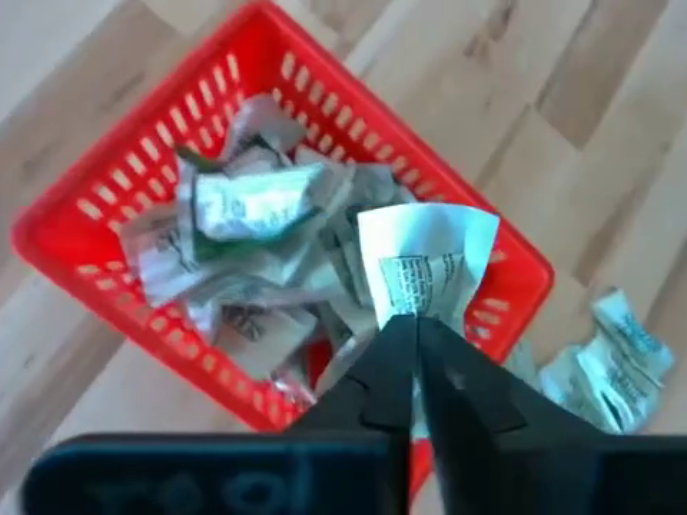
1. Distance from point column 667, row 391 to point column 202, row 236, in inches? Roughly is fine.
11 inches
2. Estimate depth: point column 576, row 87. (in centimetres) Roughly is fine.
26 centimetres
